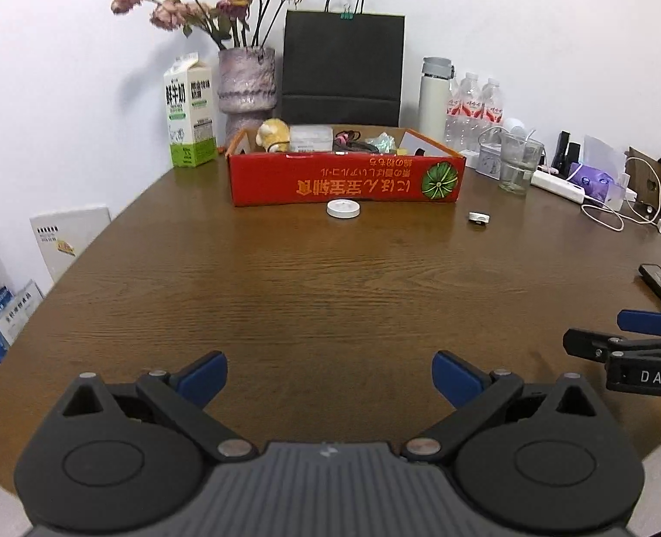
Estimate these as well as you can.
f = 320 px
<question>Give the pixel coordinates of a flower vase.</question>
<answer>(246, 89)</answer>
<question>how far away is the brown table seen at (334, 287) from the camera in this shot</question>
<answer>27.1 cm.</answer>
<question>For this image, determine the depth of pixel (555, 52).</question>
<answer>59.6 cm.</answer>
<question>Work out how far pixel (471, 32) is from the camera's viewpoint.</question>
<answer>59.7 cm.</answer>
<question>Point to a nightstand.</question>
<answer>Not visible.</answer>
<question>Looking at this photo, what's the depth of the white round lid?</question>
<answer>38.8 cm.</answer>
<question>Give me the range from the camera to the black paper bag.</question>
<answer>57.5 cm.</answer>
